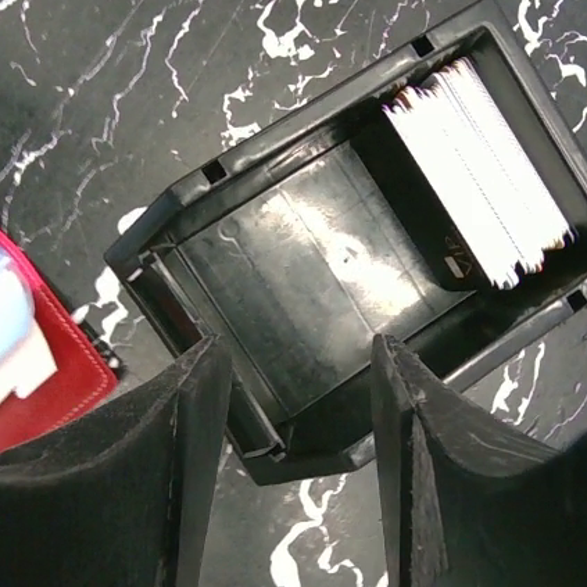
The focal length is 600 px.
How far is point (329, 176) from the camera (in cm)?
29.1
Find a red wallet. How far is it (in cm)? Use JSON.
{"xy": [68, 394], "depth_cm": 27.4}
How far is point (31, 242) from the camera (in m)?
0.276
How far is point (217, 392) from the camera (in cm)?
12.9
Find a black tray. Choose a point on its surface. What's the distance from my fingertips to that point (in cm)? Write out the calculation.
Where the fingertips would meet: pixel (296, 346), depth ~ 14.9 cm
Black tray: pixel (281, 254), depth ~ 29.0 cm
Forward = object depth - fingertip depth = 29.0 - 14.9 = 14.1 cm
Right of the fingertips ~ -1.5 cm
Down from the fingertips ~ -2.8 cm
Distance = sqrt(forward**2 + right**2 + down**2) = sqrt(14.1**2 + (-1.5)**2 + (-2.8)**2) = 14.5 cm
